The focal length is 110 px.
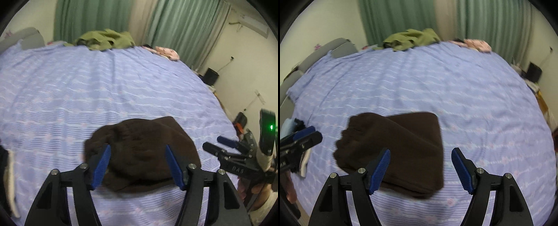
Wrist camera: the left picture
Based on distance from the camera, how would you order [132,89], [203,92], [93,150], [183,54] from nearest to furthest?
[93,150], [132,89], [203,92], [183,54]

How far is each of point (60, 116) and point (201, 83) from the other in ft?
3.631

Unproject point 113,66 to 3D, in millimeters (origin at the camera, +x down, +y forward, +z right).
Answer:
(-294, 542, -136)

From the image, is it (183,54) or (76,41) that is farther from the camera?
(183,54)

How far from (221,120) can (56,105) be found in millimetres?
894

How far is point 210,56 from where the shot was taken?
6.247ft

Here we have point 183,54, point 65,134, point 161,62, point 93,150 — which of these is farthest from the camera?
point 183,54

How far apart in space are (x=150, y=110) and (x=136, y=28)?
1.810 meters

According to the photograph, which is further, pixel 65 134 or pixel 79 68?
pixel 79 68

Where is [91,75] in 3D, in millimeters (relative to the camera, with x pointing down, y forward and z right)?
(-204, 447, -219)

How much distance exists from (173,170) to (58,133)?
0.318 metres

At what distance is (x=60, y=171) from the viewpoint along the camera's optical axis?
0.656 ft

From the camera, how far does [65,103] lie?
0.316 metres

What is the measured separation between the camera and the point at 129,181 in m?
0.181

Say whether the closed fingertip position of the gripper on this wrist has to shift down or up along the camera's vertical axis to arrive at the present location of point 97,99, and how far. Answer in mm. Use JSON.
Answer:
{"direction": "up", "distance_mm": 103}

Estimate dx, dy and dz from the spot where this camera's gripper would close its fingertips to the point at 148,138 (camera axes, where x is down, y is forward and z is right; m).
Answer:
(0.007, 0.086, 0.022)

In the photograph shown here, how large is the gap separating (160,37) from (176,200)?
2.171m

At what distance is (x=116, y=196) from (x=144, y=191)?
72 mm

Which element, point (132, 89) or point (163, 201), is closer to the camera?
point (163, 201)

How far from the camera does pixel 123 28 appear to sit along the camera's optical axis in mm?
1339

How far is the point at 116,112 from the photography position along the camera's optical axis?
0.356 metres

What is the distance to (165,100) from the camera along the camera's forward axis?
47.0cm

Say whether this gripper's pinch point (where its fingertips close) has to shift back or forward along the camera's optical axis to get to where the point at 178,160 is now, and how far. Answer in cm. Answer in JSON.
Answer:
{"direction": "back", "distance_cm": 4.7}

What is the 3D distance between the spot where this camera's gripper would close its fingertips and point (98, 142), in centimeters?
12.1

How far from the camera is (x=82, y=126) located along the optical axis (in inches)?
11.66

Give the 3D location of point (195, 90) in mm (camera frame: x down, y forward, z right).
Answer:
(-197, 665, 412)

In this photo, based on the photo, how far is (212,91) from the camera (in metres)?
1.785
